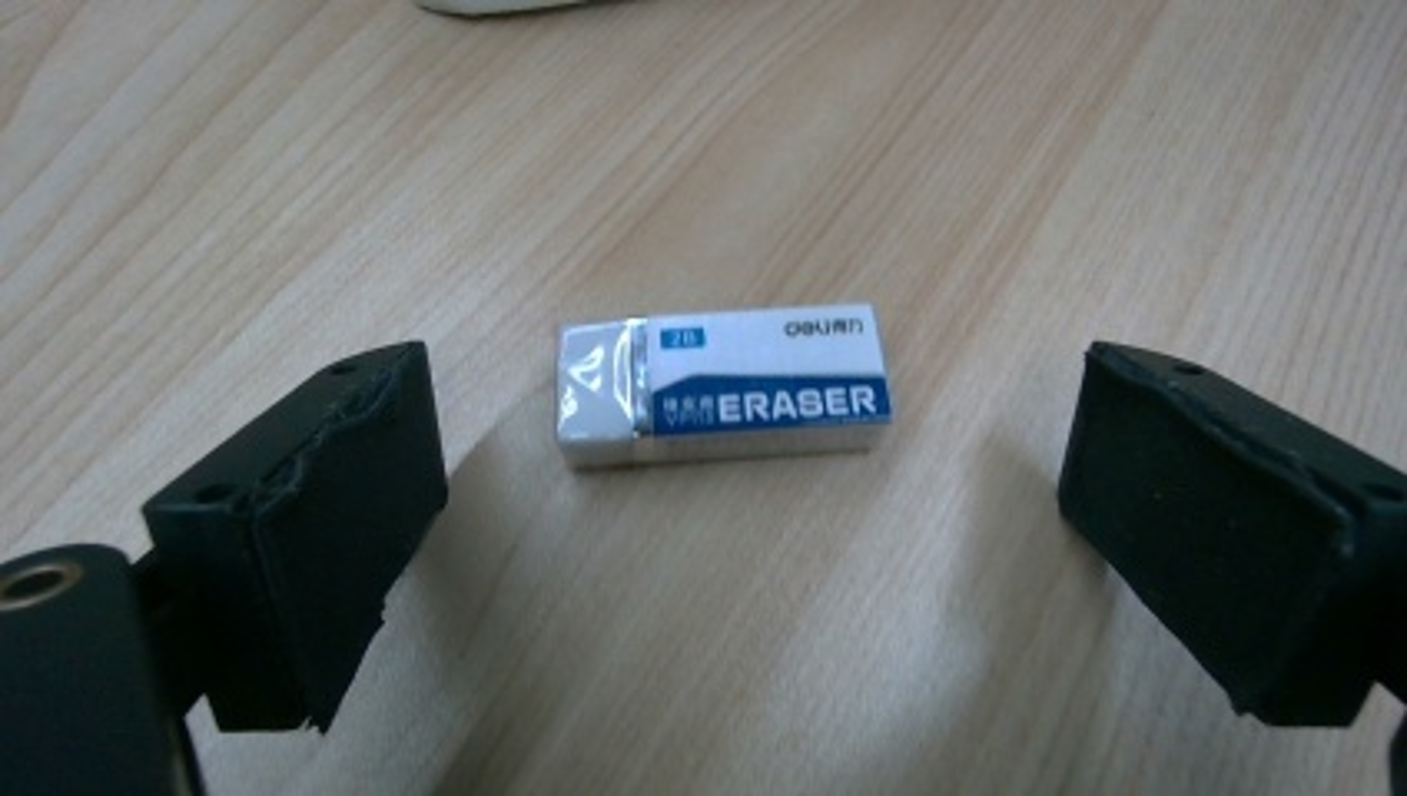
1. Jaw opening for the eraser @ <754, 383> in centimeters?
1.9 cm
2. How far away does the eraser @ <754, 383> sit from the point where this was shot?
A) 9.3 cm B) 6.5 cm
A) 9.3 cm
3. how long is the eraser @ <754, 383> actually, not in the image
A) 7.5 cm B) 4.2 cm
B) 4.2 cm
